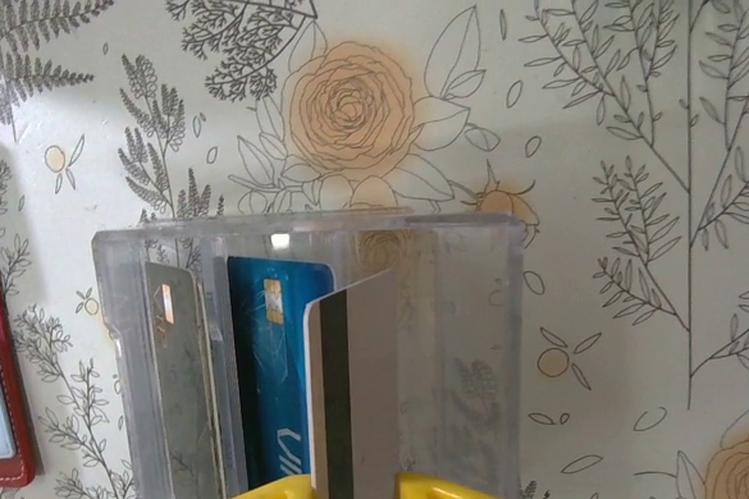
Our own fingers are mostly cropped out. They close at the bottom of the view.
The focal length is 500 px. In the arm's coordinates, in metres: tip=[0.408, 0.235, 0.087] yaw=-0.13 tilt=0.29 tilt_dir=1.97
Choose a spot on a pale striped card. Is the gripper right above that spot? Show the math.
Pale striped card: at (354, 436)
Where the gripper would land: (357, 497)
Offset right in the picture ≈ 0.001 m
Offset up in the picture ≈ 0.015 m
Picture right, in the arm's axes = (cos(yaw), sin(yaw)) = (cos(-0.13), sin(-0.13)) = (0.992, -0.130)
Picture up, in the arm's axes = (-sin(yaw), cos(yaw)) = (0.130, 0.992)
Move = offset right × picture right + offset up × picture up = 0.001 × (0.992, -0.130) + 0.015 × (0.130, 0.992) = (0.003, 0.015) m
Target = tip + move = (0.408, 0.235) + (0.003, 0.015) = (0.411, 0.250) m
Distance to move = √(0.003² + 0.015²) = 0.015 m
Lined up (within 0.02 m)? 0.015 < 0.02, so yes
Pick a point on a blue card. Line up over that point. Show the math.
Blue card: at (273, 371)
Where the gripper would land: (357, 497)
Offset right in the picture ≈ -0.026 m
Offset up in the picture ≈ 0.013 m
Picture right, in the arm's axes = (cos(yaw), sin(yaw)) = (cos(-0.13), sin(-0.13)) = (0.992, -0.130)
Picture up, in the arm's axes = (-sin(yaw), cos(yaw)) = (0.130, 0.992)
Move = offset right × picture right + offset up × picture up = -0.026 × (0.992, -0.130) + 0.013 × (0.130, 0.992) = (-0.024, 0.016) m
Target = tip + move = (0.408, 0.235) + (-0.024, 0.016) = (0.384, 0.251) m
Distance to move = √((-0.024)² + 0.016²) = 0.029 m
Lined up to begin with (within 0.02 m)? 0.029 ≥ 0.02, so no
